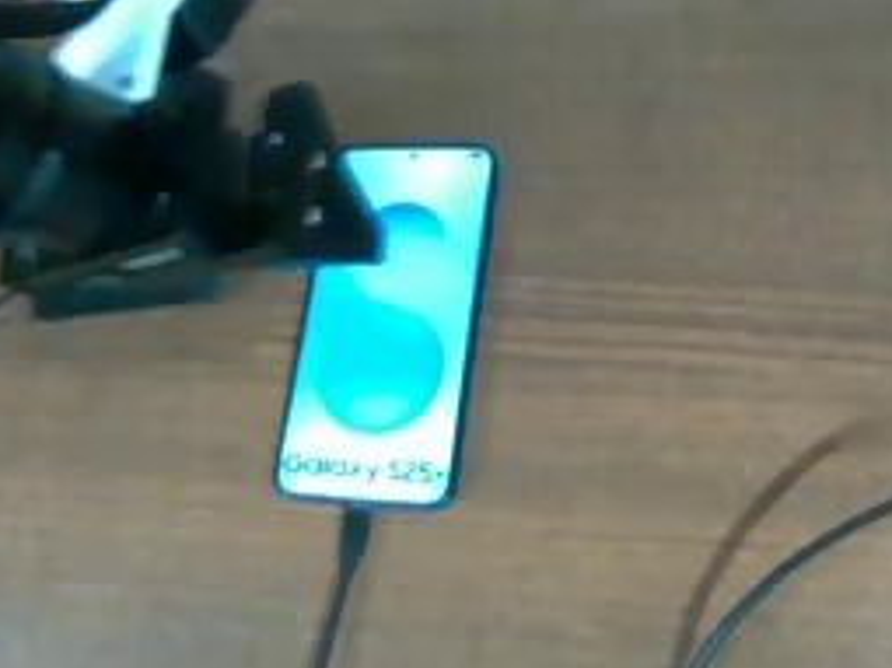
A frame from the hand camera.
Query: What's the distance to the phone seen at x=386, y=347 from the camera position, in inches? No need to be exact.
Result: 18
